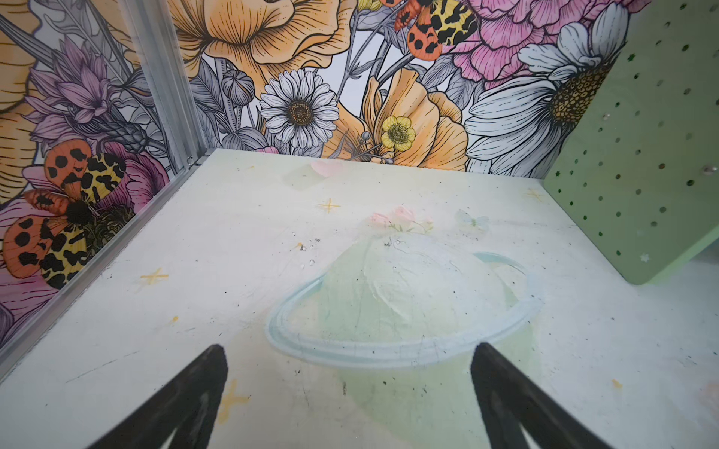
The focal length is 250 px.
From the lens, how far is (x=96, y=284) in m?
0.224

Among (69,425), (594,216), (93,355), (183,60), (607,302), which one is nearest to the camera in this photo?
(69,425)

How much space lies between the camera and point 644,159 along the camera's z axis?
274 mm

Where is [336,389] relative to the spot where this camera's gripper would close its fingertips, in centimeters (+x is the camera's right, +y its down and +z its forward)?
(-0.9, 6.5, 8.6)

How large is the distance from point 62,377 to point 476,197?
457 millimetres

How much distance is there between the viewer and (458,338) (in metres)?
0.216

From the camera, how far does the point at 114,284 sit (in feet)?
0.737

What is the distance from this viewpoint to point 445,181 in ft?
1.329

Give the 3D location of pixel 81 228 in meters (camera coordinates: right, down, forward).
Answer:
(-0.300, 0.013, 0.281)

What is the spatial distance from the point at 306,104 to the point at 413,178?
0.207 meters

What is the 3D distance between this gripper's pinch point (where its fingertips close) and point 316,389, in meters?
0.109

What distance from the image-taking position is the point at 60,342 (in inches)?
7.35

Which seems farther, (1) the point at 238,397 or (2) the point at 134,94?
(2) the point at 134,94

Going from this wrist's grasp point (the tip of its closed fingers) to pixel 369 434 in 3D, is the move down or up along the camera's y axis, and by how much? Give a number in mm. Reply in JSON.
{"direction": "down", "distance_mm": 81}

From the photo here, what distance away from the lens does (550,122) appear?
411 mm

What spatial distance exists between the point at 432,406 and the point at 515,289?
149 millimetres

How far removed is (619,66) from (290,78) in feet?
1.408

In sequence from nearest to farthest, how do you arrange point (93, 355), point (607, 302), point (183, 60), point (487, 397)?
point (487, 397)
point (93, 355)
point (607, 302)
point (183, 60)

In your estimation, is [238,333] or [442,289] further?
[442,289]

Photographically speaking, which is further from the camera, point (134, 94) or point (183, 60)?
point (183, 60)

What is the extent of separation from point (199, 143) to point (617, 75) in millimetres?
608

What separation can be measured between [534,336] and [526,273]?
0.073m

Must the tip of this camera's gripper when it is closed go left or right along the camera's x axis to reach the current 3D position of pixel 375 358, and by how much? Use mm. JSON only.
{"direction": "right", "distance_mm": 20}

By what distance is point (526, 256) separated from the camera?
296 mm

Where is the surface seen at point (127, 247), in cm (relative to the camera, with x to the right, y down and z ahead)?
(-22.6, 3.0, 25.6)

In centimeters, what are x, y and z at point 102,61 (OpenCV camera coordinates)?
(-28.6, -16.7, 29.0)

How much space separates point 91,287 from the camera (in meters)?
0.221
